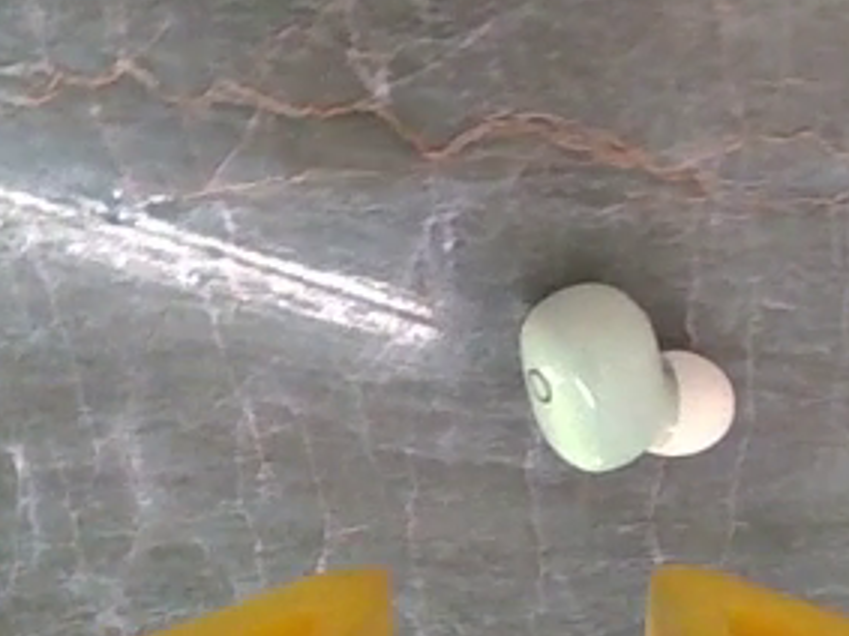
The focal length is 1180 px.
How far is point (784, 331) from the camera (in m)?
0.141
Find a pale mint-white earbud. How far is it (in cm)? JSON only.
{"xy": [616, 400], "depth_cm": 12.6}
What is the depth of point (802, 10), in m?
0.124
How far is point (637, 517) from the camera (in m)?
0.151
